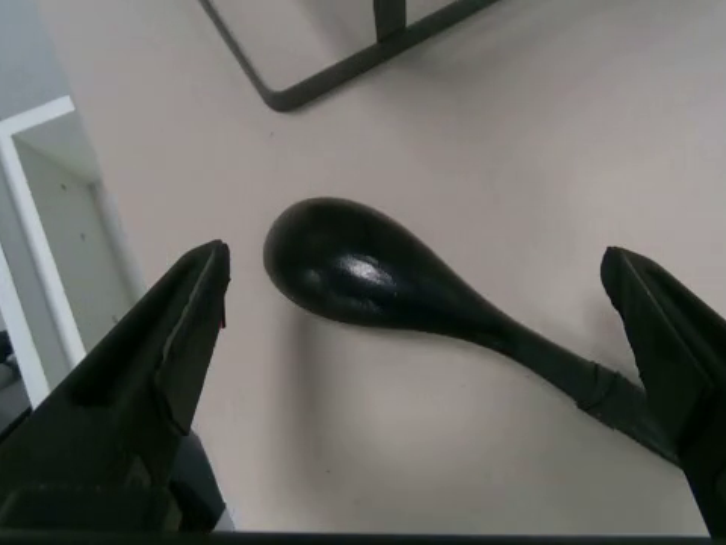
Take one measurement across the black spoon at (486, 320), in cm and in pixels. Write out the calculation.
Real size ~ 13.8 cm
Edge pixels: (269, 230), (629, 380)
Size in pixels = sqrt((629 - 269)**2 + (380 - 230)**2) = 390 px
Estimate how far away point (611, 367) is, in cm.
18.8
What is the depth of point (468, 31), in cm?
21.6
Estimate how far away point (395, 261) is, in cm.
16.2
